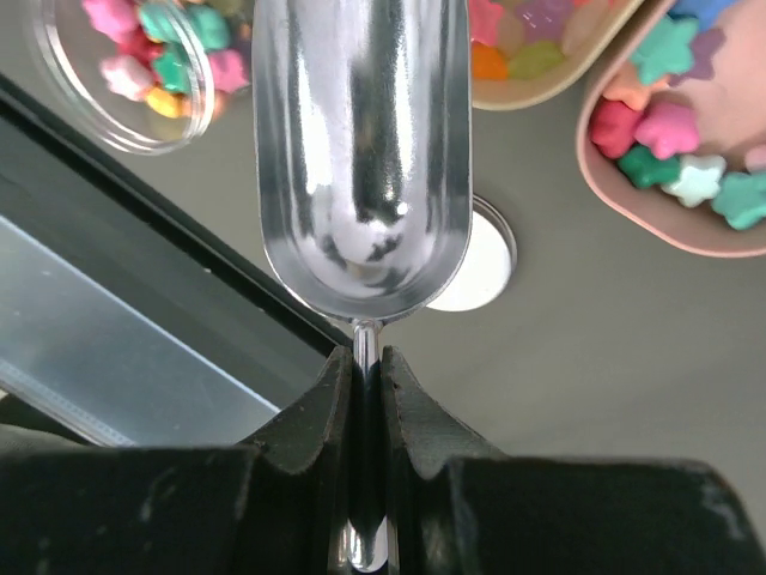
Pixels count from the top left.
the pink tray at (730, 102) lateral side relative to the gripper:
right
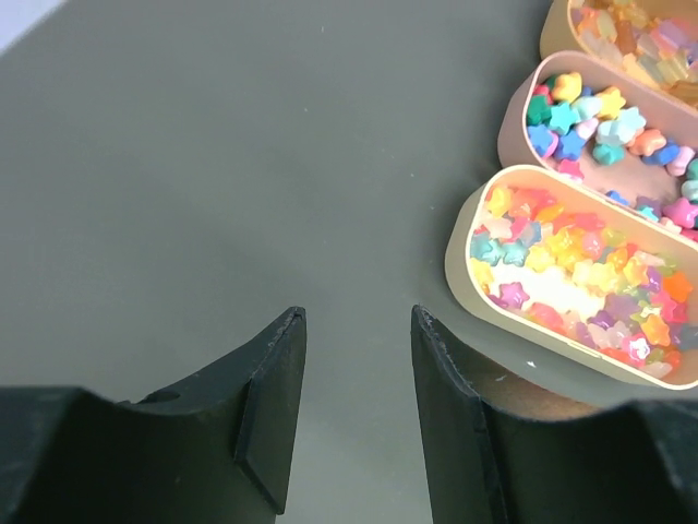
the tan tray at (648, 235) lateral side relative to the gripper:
right
